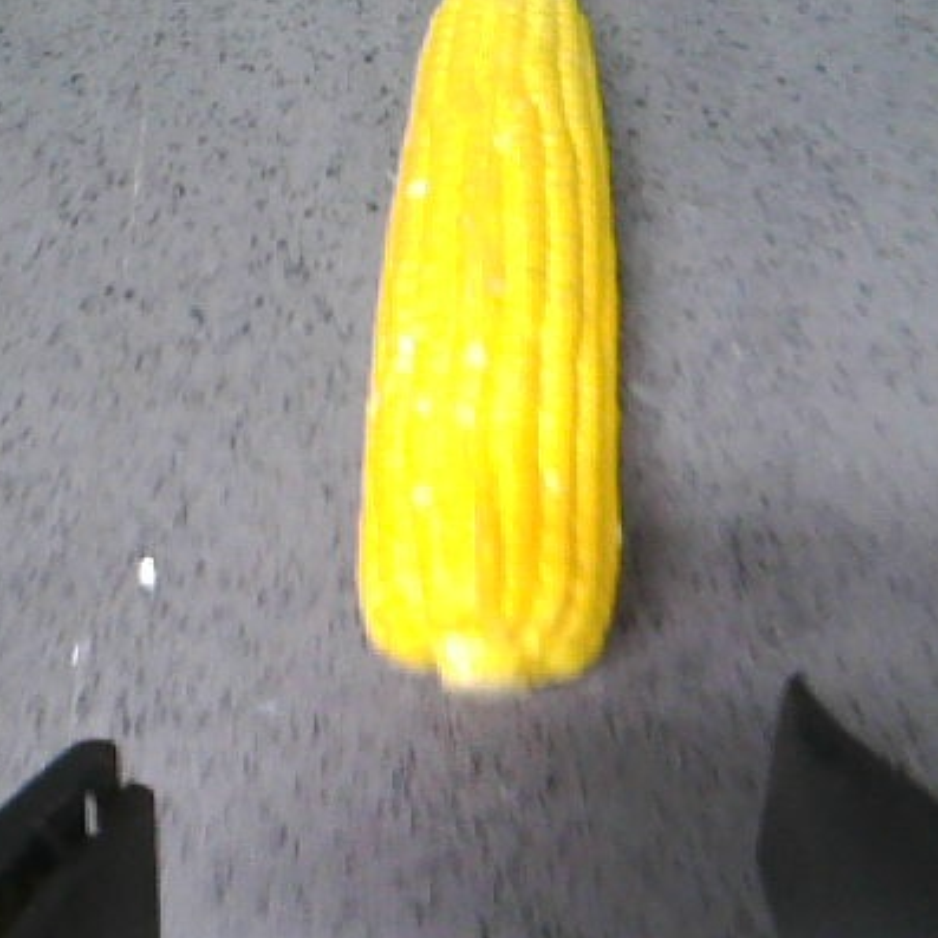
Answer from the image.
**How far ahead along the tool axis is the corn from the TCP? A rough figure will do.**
The corn is 12 centimeters ahead.

